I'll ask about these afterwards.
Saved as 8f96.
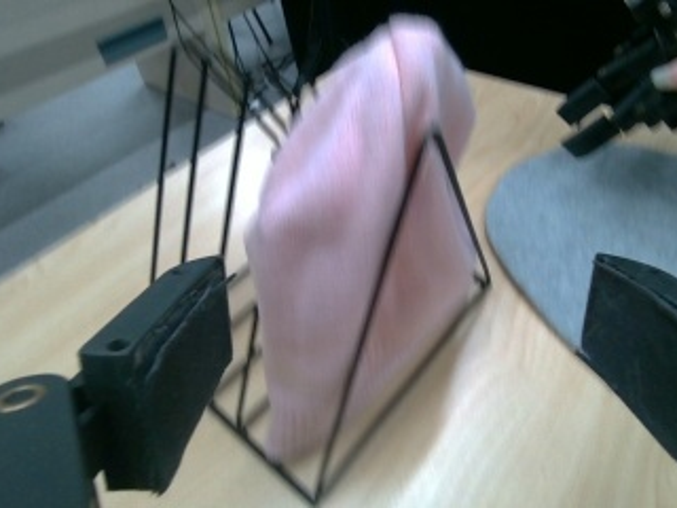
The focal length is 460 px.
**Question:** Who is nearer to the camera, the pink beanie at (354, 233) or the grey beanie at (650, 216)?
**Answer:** The pink beanie.

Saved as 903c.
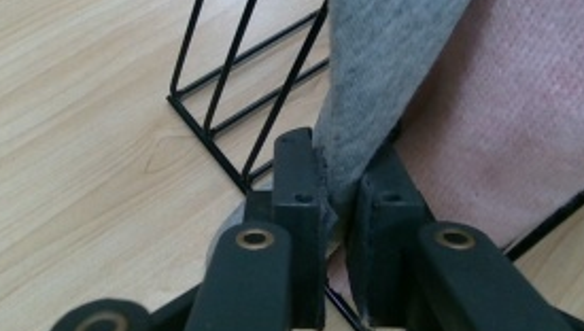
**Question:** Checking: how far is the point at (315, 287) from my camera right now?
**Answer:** ~8.1 centimeters.

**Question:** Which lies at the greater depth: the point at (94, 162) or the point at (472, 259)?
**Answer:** The point at (94, 162).

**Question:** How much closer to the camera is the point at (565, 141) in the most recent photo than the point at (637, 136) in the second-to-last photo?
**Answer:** 34.4 centimeters.

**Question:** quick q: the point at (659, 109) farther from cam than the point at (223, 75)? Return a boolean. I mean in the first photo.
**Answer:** False

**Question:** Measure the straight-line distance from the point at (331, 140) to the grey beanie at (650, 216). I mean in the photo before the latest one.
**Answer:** ~32.7 centimeters.

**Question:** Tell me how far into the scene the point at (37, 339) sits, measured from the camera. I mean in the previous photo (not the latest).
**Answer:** ~33.8 centimeters.

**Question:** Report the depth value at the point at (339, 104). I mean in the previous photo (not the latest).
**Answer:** ~16.6 centimeters.

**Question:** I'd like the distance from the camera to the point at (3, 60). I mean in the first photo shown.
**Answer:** ~109.5 centimeters.

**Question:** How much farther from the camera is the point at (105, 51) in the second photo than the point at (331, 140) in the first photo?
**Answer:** 8.8 centimeters.

